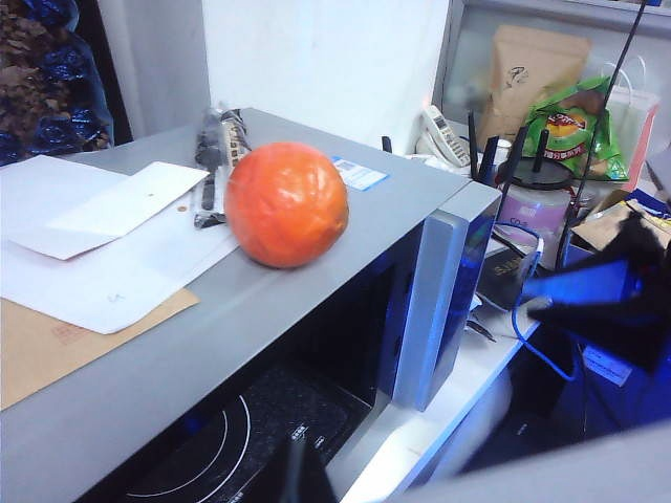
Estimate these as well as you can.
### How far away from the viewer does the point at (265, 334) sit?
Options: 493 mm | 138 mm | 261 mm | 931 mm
261 mm

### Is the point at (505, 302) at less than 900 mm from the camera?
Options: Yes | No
Yes

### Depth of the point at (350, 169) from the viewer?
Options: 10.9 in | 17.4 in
17.4 in

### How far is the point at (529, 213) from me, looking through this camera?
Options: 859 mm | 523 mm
859 mm

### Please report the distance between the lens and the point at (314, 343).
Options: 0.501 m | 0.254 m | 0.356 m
0.501 m

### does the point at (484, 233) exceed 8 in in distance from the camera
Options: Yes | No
Yes

